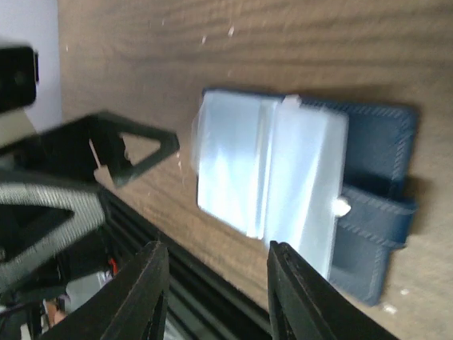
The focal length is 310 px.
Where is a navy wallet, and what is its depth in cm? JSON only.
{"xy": [373, 230], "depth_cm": 14.3}
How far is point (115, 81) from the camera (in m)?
0.399
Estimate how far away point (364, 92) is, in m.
0.160
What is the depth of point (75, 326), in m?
0.052
